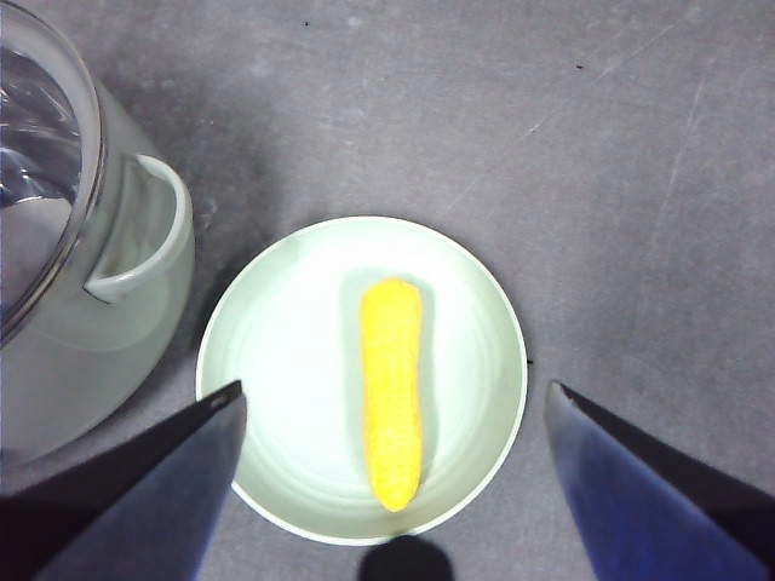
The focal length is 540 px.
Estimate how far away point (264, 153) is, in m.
0.420
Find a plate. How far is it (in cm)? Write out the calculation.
Pixel: (279, 363)
Edges: (305, 229), (426, 530)
Size in pixels = √((426 − 305)² + (530 − 229)²) = 324 px
Actual size ≈ 20.1 cm
Depth = focal length × actual size ÷ size in pixels = 540 × 20.1 ÷ 324 = 33.5 cm
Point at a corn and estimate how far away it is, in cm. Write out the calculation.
Pixel: (394, 393)
Edges: (390, 277), (390, 510)
Size in pixels = 510 − 277 = 233 px
Actual size ≈ 13.5 cm
Depth = focal length × actual size ÷ size in pixels = 540 × 13.5 ÷ 233 = 31.3 cm
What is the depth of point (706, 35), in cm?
45.1
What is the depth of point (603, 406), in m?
0.350
